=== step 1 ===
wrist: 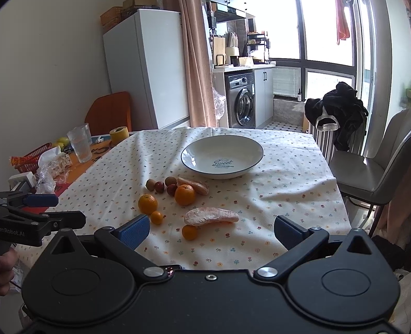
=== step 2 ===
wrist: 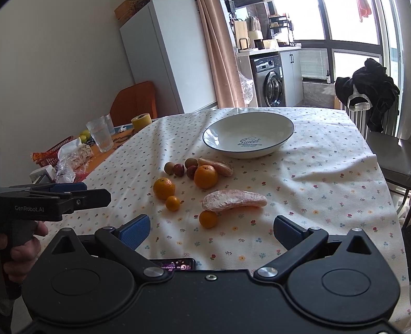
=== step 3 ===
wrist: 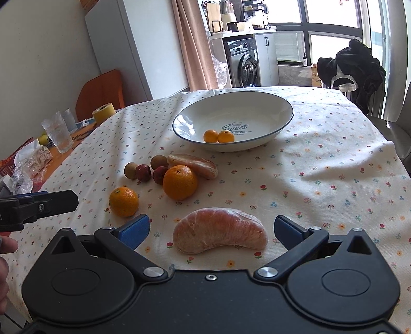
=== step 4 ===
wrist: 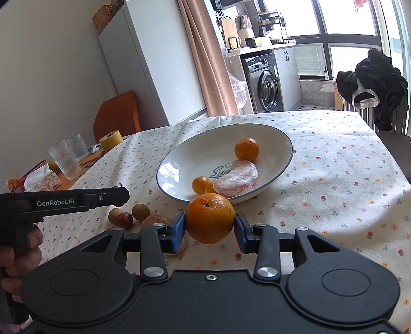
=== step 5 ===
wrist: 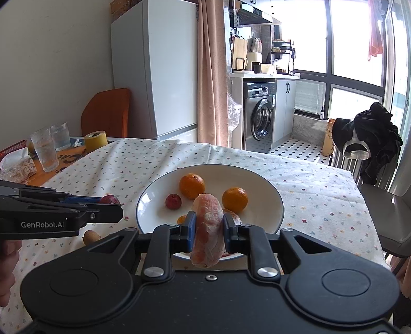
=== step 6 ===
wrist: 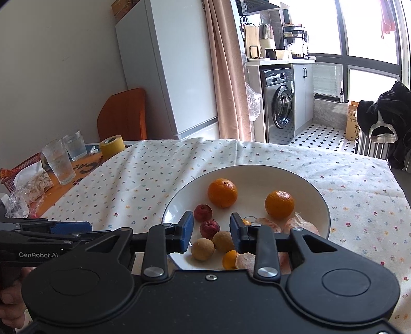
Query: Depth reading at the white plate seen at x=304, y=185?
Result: Around 24.7 cm
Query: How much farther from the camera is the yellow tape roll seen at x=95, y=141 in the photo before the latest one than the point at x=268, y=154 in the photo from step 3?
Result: 28.1 cm
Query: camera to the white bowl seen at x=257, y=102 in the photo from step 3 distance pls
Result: Around 36.6 cm
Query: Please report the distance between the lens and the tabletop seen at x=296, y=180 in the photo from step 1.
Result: Around 41.1 cm
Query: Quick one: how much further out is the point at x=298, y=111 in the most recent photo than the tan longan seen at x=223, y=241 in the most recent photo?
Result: Around 178.6 cm
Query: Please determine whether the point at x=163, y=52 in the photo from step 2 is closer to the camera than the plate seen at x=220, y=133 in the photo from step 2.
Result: No
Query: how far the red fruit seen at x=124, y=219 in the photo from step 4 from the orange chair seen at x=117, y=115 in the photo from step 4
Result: Around 114.4 cm
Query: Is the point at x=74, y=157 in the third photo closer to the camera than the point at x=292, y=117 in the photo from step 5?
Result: Yes
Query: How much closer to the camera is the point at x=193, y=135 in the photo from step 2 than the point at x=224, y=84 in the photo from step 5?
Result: 69.9 cm
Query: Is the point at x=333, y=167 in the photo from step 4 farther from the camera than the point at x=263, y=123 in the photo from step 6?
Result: No
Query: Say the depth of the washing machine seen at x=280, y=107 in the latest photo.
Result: Around 170.3 cm
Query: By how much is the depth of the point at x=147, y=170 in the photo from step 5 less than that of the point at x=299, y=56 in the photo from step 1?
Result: 183.5 cm
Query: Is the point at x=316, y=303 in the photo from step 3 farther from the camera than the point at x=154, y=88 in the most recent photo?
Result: No
